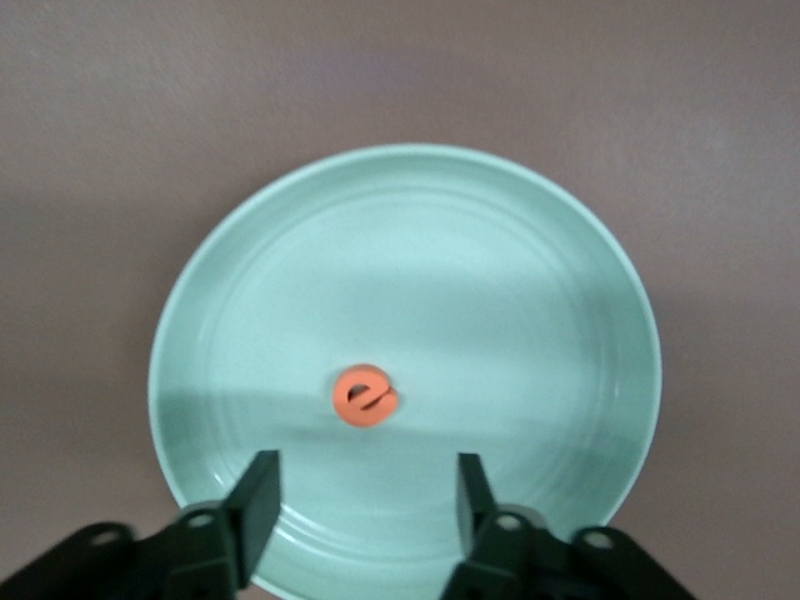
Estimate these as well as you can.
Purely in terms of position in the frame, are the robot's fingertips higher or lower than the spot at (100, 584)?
Higher
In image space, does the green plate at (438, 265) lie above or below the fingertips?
Above
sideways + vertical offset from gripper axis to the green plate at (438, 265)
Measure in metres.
Right: 0.025 m, up: 0.070 m
